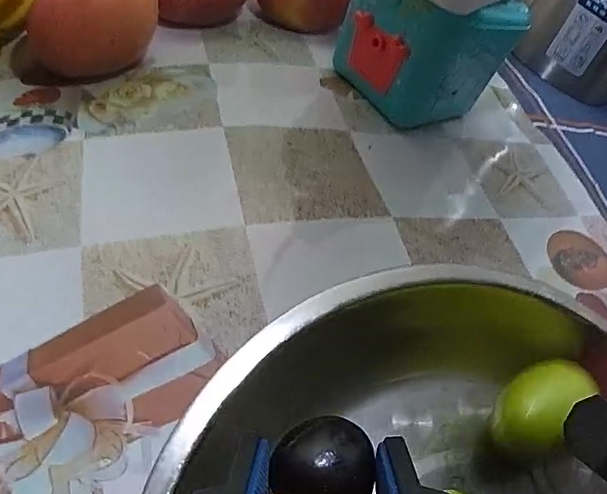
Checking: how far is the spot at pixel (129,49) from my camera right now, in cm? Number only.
22.8
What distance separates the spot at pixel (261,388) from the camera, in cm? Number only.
13.3
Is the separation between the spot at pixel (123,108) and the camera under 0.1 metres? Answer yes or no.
No
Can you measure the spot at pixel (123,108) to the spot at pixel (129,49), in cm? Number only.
3.5
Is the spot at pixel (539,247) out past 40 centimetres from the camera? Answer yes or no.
No
